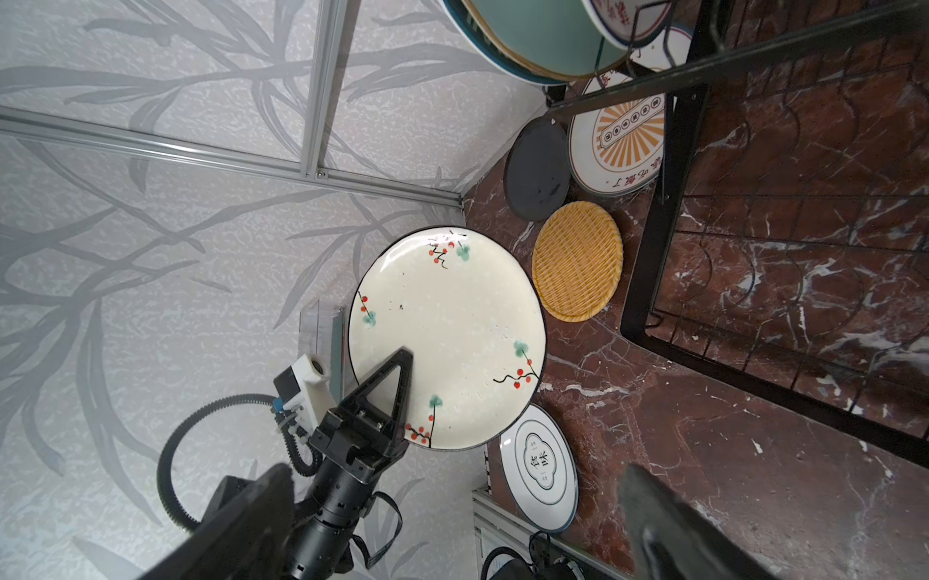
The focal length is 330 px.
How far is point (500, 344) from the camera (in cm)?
30.1
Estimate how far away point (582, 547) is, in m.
0.52
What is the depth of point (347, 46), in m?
0.51
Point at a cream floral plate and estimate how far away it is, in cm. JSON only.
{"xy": [446, 298], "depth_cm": 32.2}
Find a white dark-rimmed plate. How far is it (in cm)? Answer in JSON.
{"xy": [540, 470], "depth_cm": 59.4}
